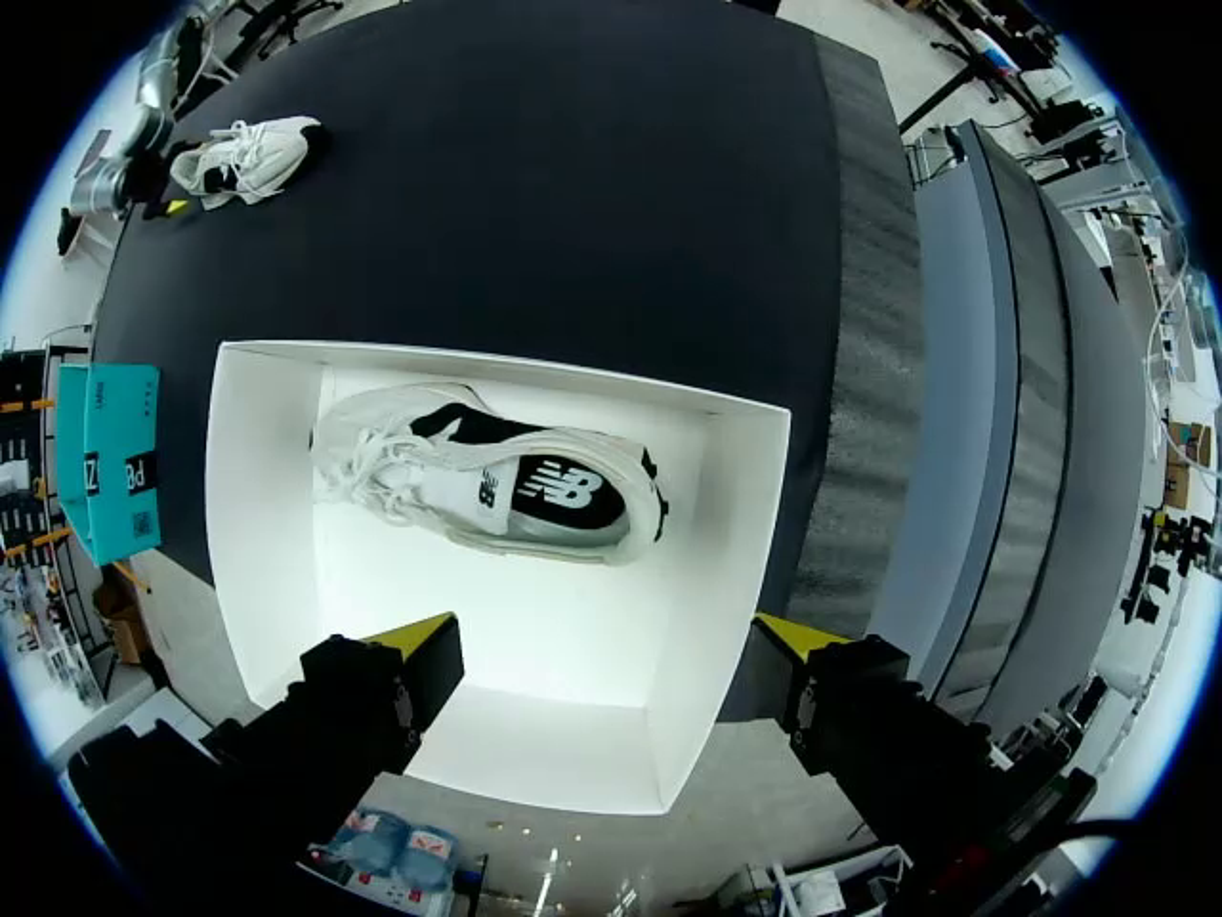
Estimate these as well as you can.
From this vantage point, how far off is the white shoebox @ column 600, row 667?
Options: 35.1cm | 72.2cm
35.1cm

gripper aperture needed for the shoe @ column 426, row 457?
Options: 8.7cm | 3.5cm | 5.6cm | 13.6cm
8.7cm

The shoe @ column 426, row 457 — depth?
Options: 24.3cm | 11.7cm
24.3cm

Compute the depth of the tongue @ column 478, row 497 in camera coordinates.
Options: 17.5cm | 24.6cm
24.6cm

